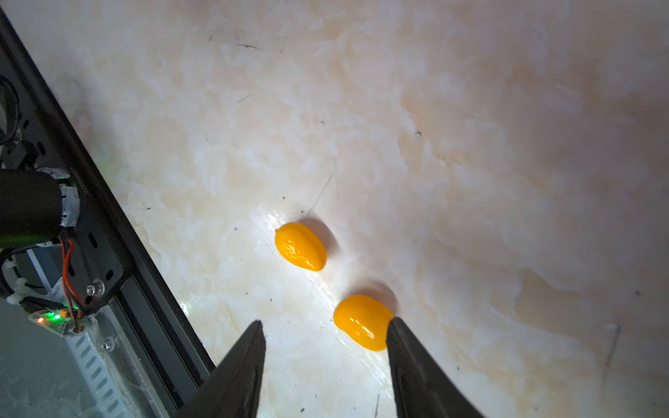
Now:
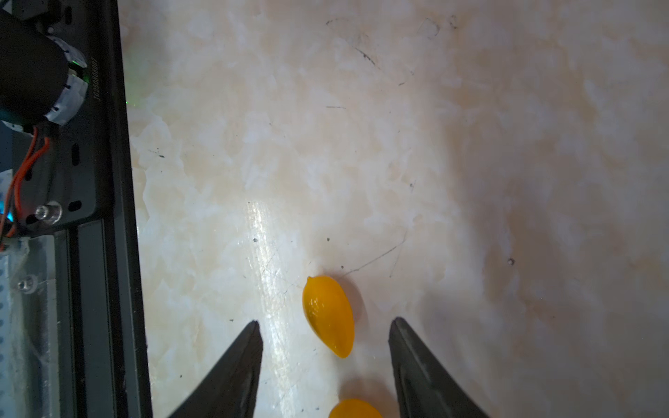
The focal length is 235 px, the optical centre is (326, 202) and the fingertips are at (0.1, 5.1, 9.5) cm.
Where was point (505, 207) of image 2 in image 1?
[396, 95]
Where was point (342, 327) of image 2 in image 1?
[315, 253]
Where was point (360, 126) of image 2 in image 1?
[268, 101]
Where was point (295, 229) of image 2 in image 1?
[258, 204]
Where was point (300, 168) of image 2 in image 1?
[241, 158]
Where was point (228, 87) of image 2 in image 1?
[167, 131]
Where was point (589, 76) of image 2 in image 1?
out of view
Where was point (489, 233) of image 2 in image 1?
[393, 122]
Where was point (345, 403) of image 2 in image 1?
[342, 303]
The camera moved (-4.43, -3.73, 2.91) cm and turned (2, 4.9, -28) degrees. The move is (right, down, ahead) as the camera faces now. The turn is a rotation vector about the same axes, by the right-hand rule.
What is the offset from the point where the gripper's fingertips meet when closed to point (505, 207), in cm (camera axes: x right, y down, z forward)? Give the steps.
In image 1: (396, 95)
Lens distortion: small
Without the rotation = (396, 95) rotated by (-2, -4.9, 28) degrees = (413, 146)
Disparity in x = 413 - 505 = -92 px
Pixels from centre = 413 - 326 = 87 px
Depth = (focal length * move right - pixels from centre * move ahead) / disparity = (235 * (-4.43) - 87 * 2.91) / (-92) = (-1041.05 - 253.17) / (-92) = -1294.22 / (-92) = 14.1 cm
Right of the camera = (x - centre x) * depth / focal length = (505 - 326) * 14.1 / 235 = 10.7 cm
Down from the camera = (y - centre y) * depth / focal length = (207 - 202) * 14.1 / 235 = 0.3 cm
From the fingertips = (right, down, depth) - fingertips = (10.7, 0.3, 14.1) - (0.1, 5.1, 9.5) = (10.6, -4.8, 4.6) cm
Between the fingers? no
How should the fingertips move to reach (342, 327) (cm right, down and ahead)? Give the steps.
In image 1: (315, 253)
Lens distortion: small
Without the rotation = (315, 253) rotated by (-2, -4.9, 28) degrees = (270, 246)
Disparity in y = 246 - 327 = -81 px
Pixels from centre = 246 - 202 = 44 px
Depth = (focal length * move down - pixels from centre * move ahead) / disparity = (235 * (-3.73) - 44 * 2.91) / (-81) = (-876.55 - 128.04) / (-81) = -1004.59 / (-81) = 12.4 cm
Right of the camera ≈ 0.8 cm
Down from the camera ≈ 6.1 cm
From the fingertips = (right, down, depth) - fingertips = (0.8, 6.1, 12.4) - (0.1, 5.1, 9.5) = (0.7, 1.0, 2.9) cm
Between the fingers? no
